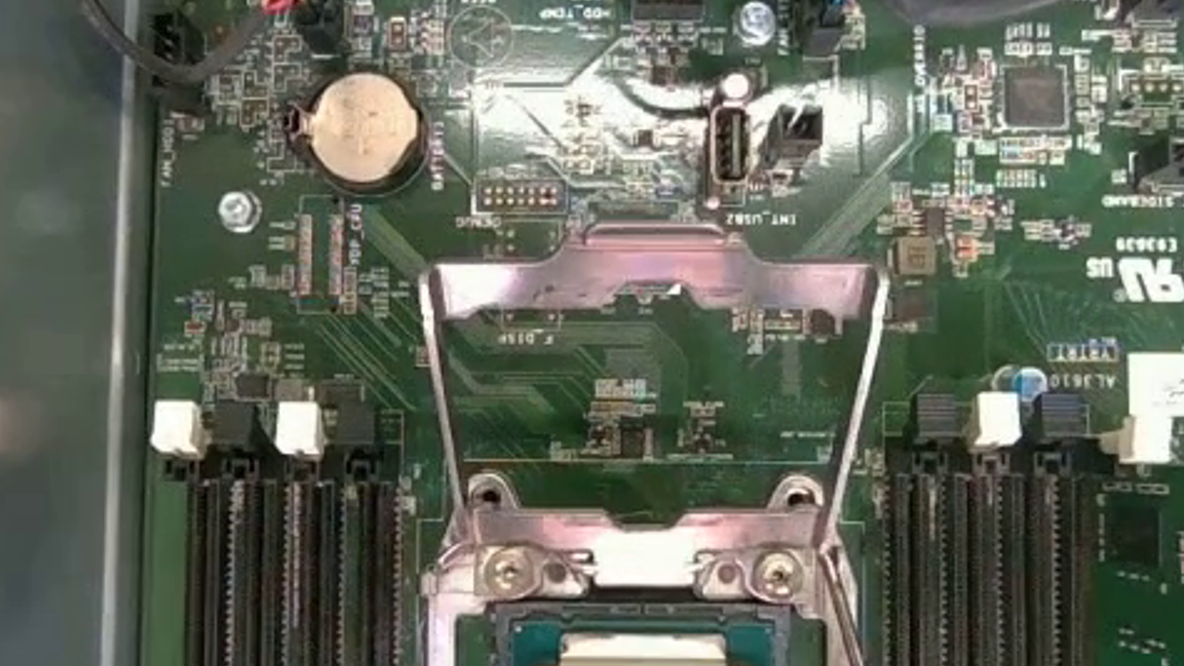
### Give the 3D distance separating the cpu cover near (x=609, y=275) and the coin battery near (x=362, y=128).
Approximately 0.05 m.

